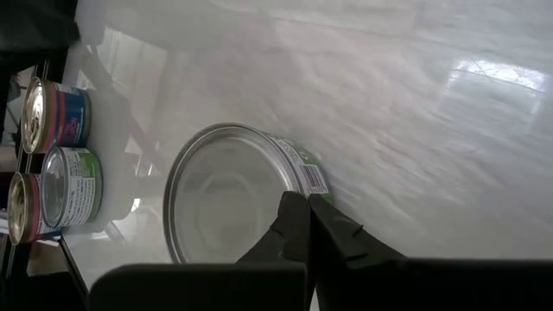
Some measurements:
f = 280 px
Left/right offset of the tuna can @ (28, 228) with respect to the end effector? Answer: Just about 29.7 centimetres to the left.
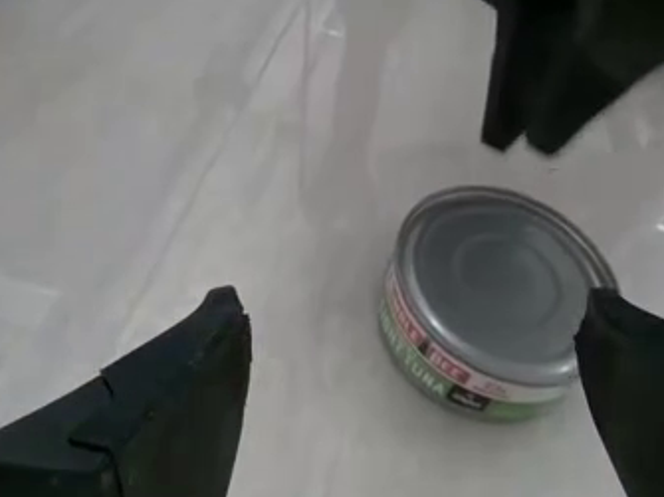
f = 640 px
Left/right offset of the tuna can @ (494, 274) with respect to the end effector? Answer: Just about 4.1 centimetres to the right.
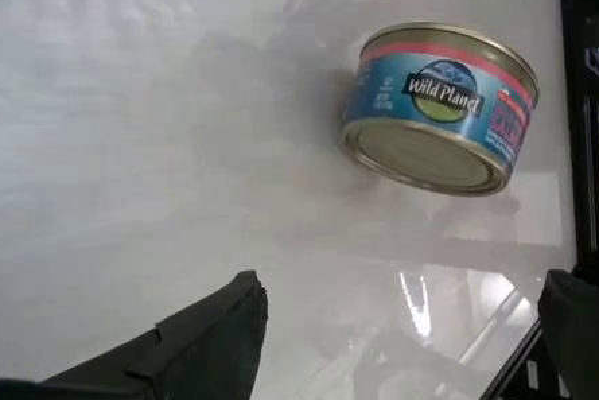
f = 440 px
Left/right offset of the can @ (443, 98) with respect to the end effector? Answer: Just about 2.2 centimetres to the right.
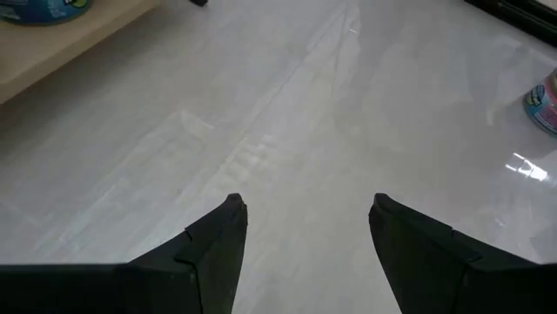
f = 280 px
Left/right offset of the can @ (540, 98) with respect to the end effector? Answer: Just about 30.6 centimetres to the right.
